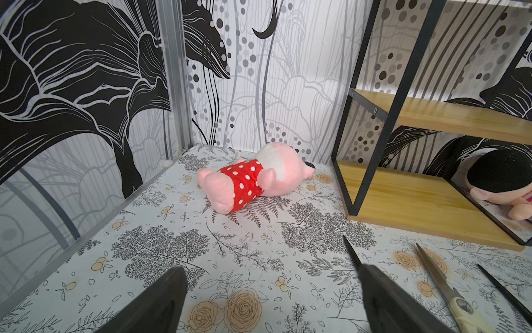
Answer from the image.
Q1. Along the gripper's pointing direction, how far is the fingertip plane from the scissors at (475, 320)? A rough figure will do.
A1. 56 mm

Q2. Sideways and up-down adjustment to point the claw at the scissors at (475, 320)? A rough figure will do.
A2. Right: 242 mm / down: 160 mm

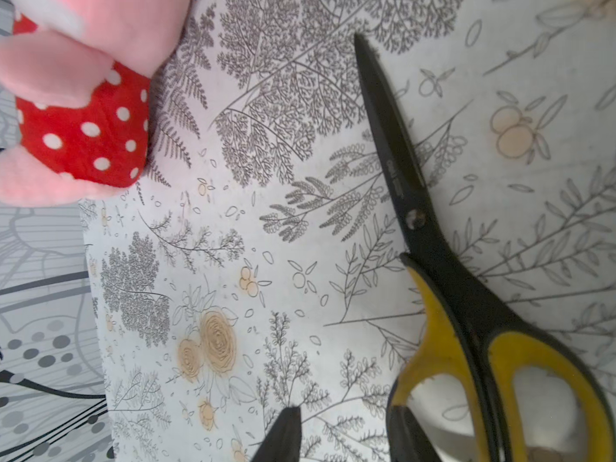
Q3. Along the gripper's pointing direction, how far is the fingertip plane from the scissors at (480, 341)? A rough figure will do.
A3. 14 mm

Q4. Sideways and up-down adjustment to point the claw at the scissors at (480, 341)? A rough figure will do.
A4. Right: 46 mm / up: 19 mm

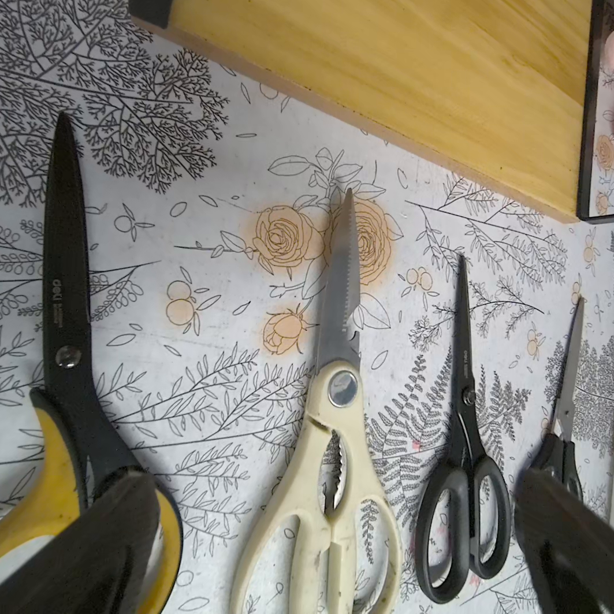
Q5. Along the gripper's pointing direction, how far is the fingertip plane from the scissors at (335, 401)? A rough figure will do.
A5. 67 mm

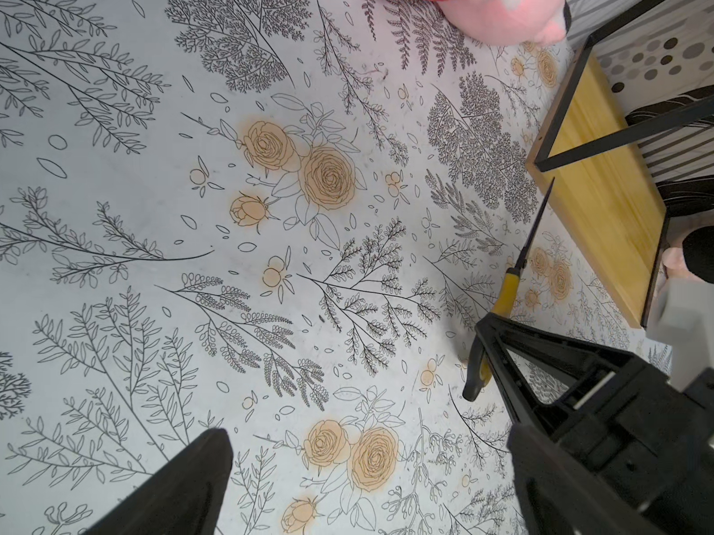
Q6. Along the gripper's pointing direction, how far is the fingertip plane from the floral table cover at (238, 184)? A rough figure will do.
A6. 108 mm

